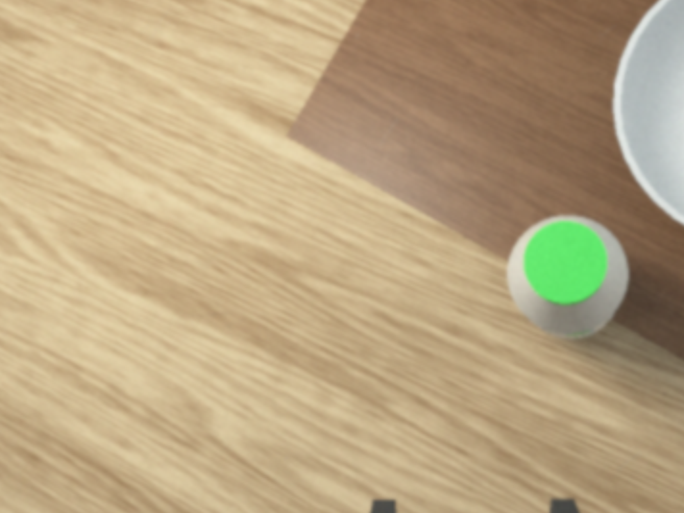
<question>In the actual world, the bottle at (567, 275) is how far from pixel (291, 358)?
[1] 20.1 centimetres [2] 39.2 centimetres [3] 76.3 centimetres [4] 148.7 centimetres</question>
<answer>1</answer>
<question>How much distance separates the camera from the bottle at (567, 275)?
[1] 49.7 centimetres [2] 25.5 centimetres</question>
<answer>2</answer>
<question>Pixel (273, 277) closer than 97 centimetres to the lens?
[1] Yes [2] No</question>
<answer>1</answer>
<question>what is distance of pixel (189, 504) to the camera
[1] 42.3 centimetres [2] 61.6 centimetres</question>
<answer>1</answer>
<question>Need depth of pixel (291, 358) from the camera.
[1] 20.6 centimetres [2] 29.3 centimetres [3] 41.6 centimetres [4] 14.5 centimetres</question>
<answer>3</answer>
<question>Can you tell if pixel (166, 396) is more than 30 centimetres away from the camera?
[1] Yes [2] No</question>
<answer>1</answer>
